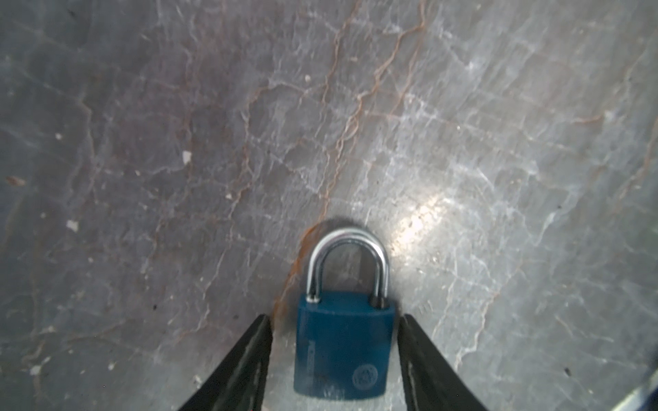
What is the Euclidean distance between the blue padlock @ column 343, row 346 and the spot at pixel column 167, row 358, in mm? Just about 78 millimeters.
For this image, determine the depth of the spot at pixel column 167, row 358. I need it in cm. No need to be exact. Depth: 10 centimeters.
